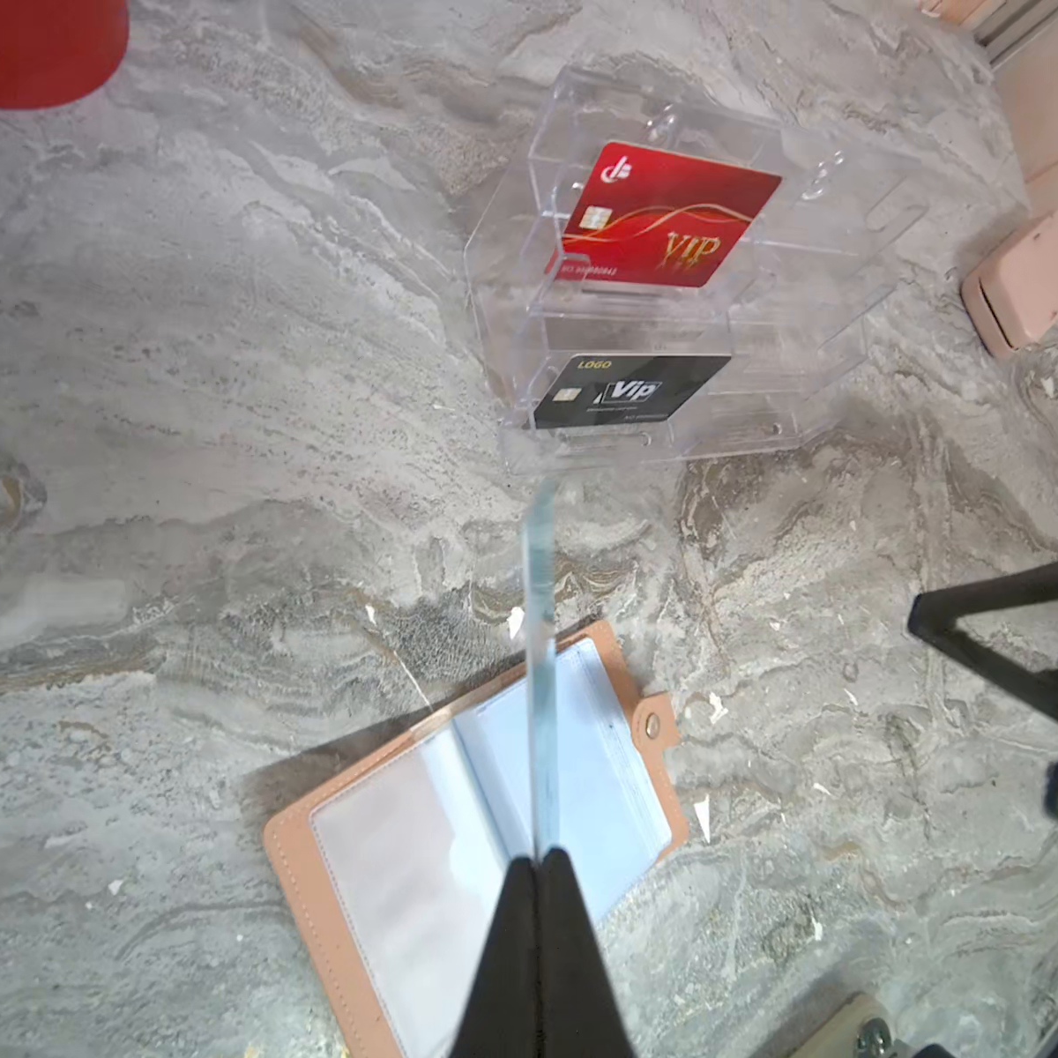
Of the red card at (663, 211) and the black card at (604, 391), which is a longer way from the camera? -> black card
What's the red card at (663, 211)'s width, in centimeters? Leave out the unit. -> 5.2
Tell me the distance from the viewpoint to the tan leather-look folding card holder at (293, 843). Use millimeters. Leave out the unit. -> 191
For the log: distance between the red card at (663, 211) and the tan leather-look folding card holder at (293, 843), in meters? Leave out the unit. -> 0.245
